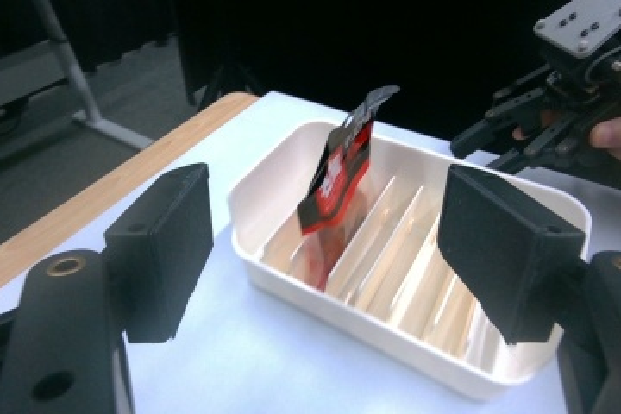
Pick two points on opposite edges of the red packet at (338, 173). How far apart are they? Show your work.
Physical span ≈ 10.7 cm
Endpoints: (313, 232), (375, 90)
Apparent span = sqrt((375 - 313)^2 + (232 - 90)^2) = 155 px
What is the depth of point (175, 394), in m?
0.262
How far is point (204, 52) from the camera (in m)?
1.387
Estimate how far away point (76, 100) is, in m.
1.863
